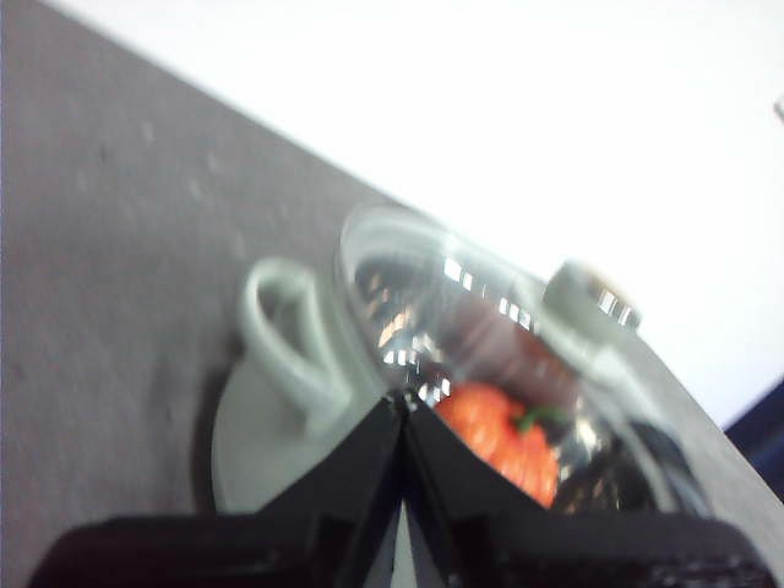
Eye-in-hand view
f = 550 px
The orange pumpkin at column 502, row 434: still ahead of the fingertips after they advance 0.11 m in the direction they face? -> Yes
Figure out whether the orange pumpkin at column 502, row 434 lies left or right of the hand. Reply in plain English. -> Right, no doubt.
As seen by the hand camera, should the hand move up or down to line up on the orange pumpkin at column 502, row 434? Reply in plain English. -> Move the hand down.
